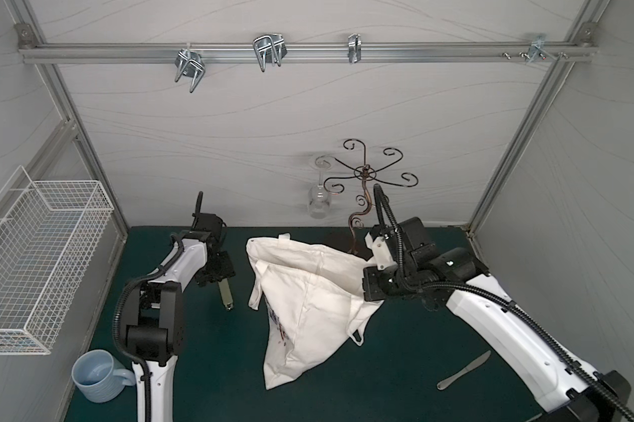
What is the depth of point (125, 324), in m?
0.605
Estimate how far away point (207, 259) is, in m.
0.789
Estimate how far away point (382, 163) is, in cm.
94.9
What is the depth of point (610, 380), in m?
0.433
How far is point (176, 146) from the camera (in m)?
1.027
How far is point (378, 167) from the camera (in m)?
0.933
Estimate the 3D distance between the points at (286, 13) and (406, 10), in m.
0.257
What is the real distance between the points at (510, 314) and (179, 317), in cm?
49.2
